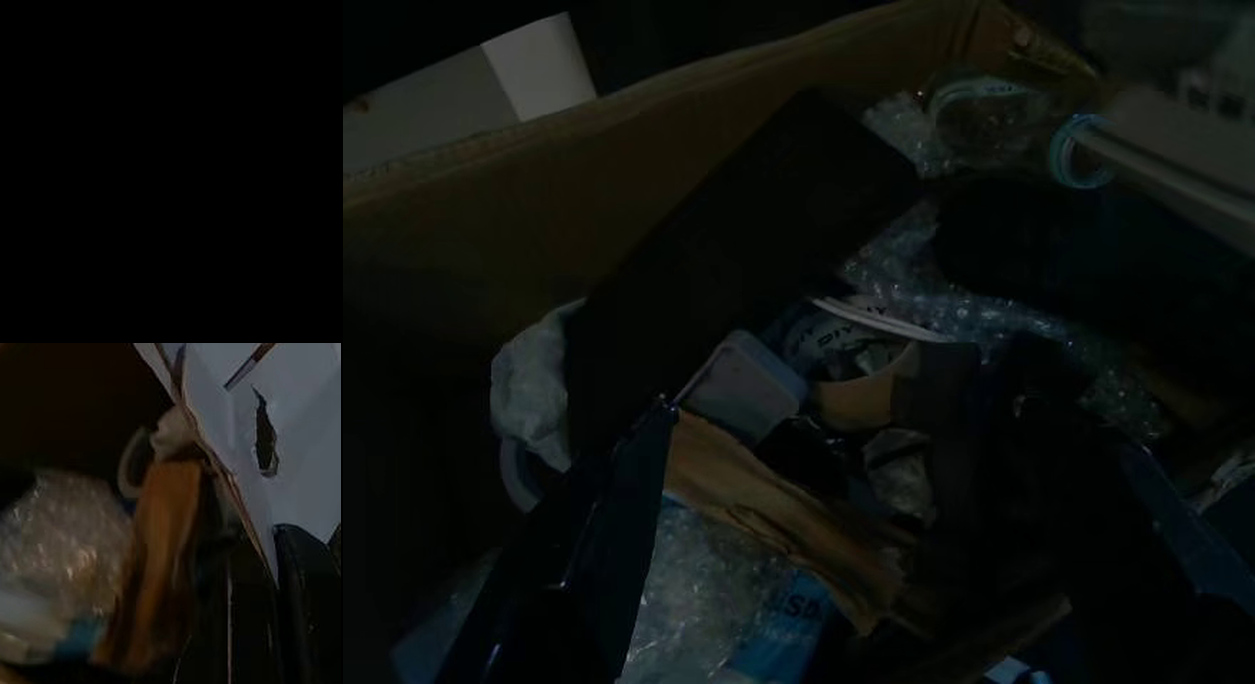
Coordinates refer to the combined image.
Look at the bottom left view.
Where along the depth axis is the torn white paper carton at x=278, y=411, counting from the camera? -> approximately 0.131 m
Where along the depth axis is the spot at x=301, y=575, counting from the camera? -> approximately 0.083 m
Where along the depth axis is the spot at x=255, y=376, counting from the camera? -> approximately 0.128 m
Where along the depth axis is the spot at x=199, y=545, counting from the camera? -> approximately 0.318 m
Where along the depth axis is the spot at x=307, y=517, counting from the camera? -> approximately 0.131 m
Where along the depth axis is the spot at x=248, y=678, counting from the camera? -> approximately 0.071 m
